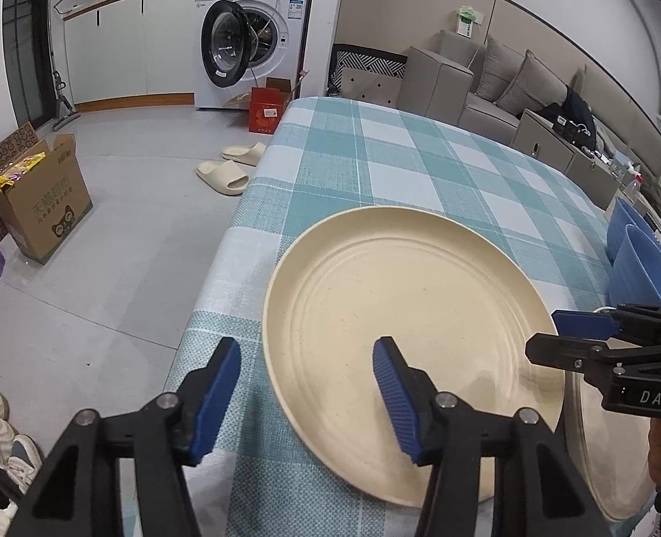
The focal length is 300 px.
I need the actual distance from the point at <355, 57> to the floor seen at <118, 259>, not the on-screen one. Give it in mm. If something is missing from the image, reply "null". Approx. 1894mm.
